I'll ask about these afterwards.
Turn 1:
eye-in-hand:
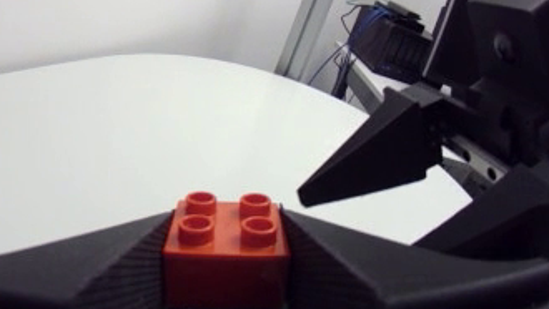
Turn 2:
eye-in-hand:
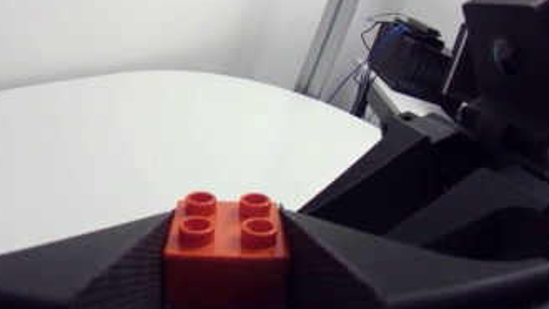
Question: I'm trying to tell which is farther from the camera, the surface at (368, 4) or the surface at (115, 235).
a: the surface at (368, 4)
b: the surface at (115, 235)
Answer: a

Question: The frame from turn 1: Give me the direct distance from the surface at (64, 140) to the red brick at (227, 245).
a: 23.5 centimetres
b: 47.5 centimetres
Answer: b

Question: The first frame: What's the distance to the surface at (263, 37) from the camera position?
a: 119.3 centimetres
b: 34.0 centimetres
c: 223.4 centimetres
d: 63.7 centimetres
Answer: a

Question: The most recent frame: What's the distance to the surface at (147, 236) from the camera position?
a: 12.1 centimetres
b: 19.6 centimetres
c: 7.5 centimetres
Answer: c

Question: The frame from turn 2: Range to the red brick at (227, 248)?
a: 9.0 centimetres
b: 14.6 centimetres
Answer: a

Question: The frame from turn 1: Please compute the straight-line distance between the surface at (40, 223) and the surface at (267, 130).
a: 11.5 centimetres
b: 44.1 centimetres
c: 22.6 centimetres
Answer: b

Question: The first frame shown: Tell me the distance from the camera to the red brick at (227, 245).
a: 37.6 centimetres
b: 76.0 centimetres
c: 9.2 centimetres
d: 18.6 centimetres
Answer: c

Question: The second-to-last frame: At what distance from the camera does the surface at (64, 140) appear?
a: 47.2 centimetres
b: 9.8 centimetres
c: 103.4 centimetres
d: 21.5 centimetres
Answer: a

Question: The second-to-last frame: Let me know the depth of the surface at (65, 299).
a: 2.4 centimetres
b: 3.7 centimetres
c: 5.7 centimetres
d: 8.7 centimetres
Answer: b

